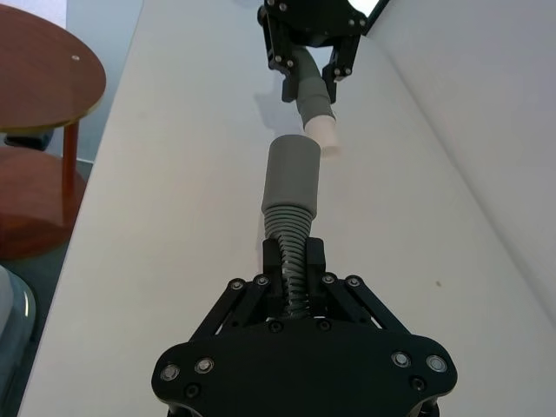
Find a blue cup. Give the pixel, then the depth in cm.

I can't answer that: there isn't a blue cup in the photo.

camera to the round brown wooden table distance pls
Answer in a sentence.

The camera depth at the round brown wooden table is 71.0 centimetres.

In this picture, how far from the camera is point (357,361)? Tell me briefly.

The image puts point (357,361) at a depth of 10.1 centimetres.

Is point (18,179) in front of point (334,404), as seen from the camera?

no

